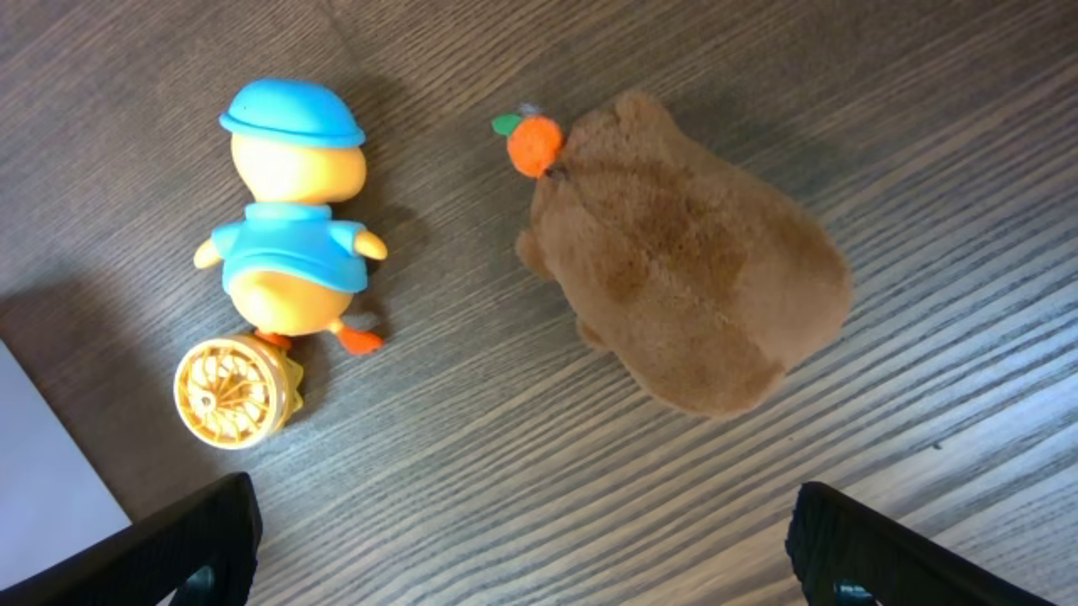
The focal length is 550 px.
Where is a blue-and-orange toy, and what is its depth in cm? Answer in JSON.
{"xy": [290, 251], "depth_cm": 21.0}
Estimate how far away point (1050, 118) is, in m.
0.213
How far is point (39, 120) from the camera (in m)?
0.268
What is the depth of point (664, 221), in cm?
15.6
